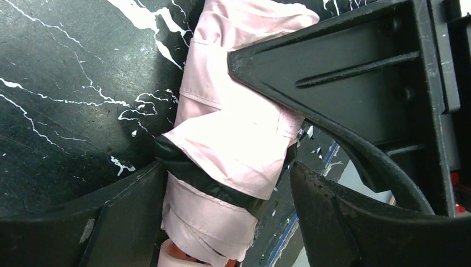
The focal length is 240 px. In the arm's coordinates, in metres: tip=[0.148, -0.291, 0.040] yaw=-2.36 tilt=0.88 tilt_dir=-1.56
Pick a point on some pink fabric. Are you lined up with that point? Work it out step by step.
Pink fabric: pixel (234, 132)
Spot straight below the gripper: (227, 164)
Offset right in the picture ≈ -0.016 m (as if seen from straight overhead; perspective puts the point's pixel right of the landing spot)
Offset up in the picture ≈ 0.028 m
Picture right, in the arm's axes = (cos(yaw), sin(yaw)) = (cos(-2.36), sin(-2.36)) = (-0.710, -0.704)
Picture up, in the arm's axes = (-sin(yaw), cos(yaw)) = (0.704, -0.710)
Move = offset right × picture right + offset up × picture up = -0.016 × (-0.710, -0.704) + 0.028 × (0.704, -0.710) = (0.031, -0.009) m
New position = tip + move = (0.148, -0.291) + (0.031, -0.009) = (0.179, -0.300) m
Length of the move = √(0.031² + (-0.009)²) = 0.032 m
Lined up (within 0.02 m)? 0.032 ≥ 0.02, so no
